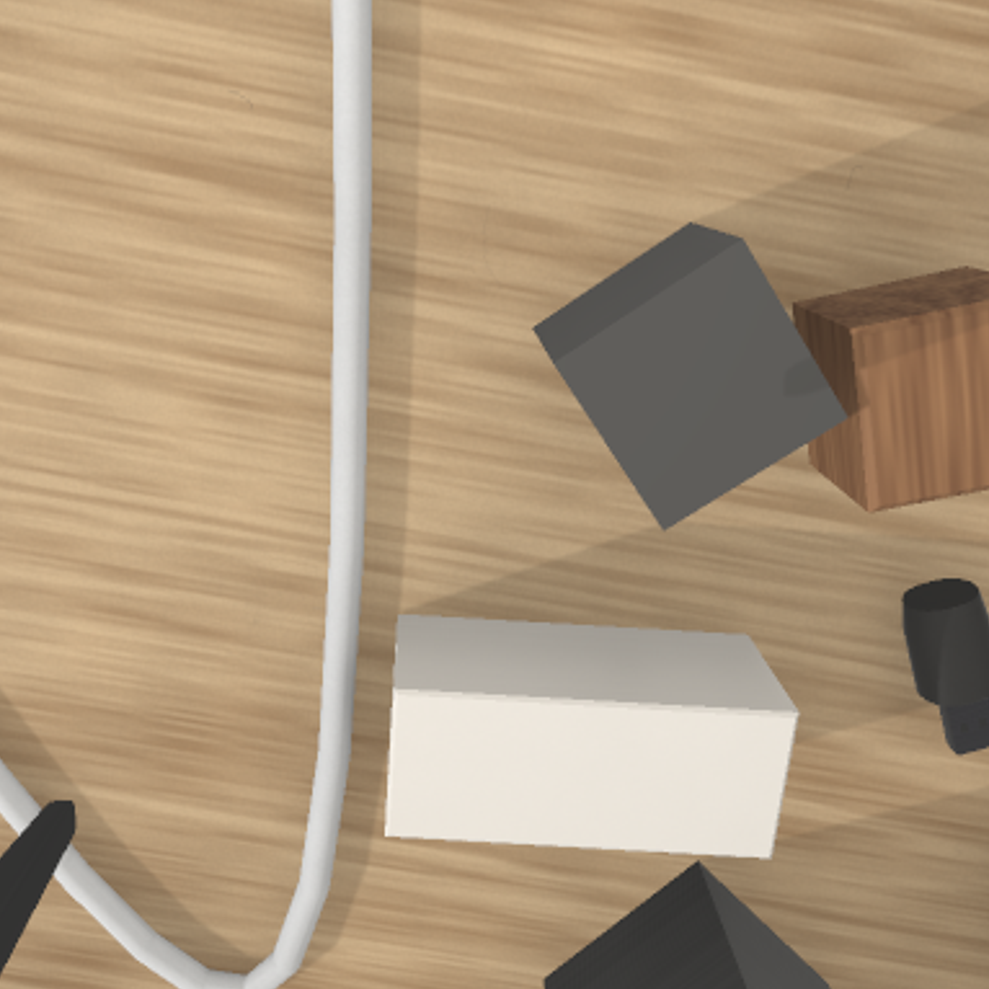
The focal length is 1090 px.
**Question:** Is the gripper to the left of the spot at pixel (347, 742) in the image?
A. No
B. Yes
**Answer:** A

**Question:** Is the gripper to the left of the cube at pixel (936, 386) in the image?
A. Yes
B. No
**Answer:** A

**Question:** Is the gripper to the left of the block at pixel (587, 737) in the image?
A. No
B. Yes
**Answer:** B

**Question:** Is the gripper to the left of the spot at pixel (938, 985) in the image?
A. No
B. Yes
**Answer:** B

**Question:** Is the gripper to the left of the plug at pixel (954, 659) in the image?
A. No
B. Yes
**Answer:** B

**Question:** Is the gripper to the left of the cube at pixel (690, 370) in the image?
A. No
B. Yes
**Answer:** B

